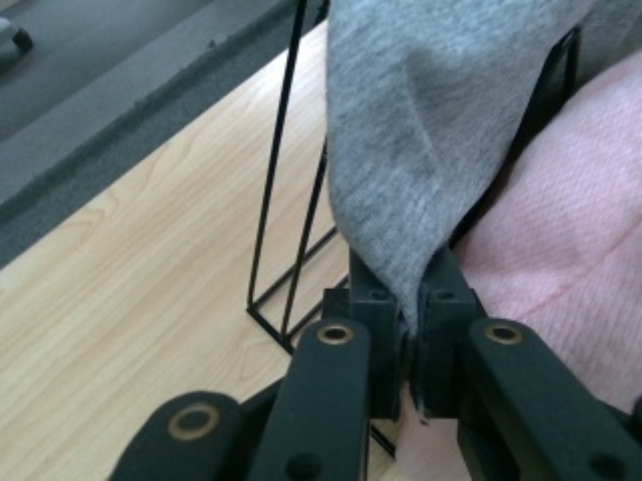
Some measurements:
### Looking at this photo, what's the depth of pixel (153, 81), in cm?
131.1 cm.

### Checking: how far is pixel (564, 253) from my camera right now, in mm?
92 mm.

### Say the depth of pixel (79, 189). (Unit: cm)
114.0 cm.

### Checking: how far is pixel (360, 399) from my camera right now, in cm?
5.6 cm.

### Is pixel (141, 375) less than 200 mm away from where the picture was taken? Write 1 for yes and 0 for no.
0

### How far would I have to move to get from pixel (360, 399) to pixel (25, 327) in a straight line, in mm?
307 mm.

